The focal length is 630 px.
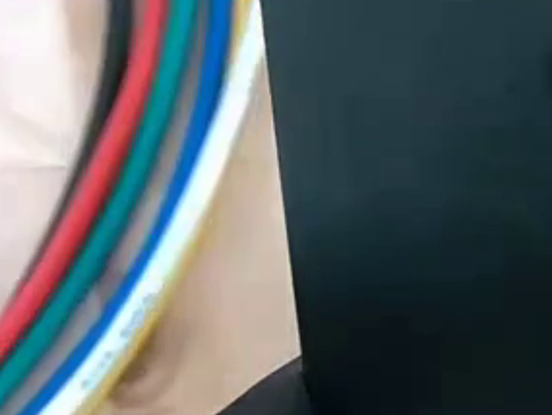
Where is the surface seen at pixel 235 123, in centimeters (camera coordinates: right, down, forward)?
(-0.8, -1.8, 13.9)

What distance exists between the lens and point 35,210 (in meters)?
0.14

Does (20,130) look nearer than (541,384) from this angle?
No

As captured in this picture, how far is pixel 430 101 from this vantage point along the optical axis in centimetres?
7.5

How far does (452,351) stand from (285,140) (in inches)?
1.39

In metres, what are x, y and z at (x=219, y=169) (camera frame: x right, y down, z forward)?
(-0.011, -0.008, 0.138)

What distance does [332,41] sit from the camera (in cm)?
7.8

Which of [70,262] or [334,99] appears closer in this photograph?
[334,99]

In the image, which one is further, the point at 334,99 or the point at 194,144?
the point at 194,144

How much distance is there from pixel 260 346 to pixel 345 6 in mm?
80

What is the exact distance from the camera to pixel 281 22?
0.261 feet

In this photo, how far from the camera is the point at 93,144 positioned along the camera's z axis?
0.14 meters

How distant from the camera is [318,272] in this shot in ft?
0.28

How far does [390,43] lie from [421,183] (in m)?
0.02

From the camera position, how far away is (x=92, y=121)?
137 millimetres

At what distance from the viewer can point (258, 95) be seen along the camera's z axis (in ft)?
0.46

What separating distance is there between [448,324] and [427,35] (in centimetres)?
3.7

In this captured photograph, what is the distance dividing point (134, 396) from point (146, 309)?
0.061ft

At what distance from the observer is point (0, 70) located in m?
0.14

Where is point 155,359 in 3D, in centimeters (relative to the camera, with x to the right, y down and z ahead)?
(-2.4, 3.2, 13.5)

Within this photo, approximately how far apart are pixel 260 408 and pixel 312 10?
1.99 inches
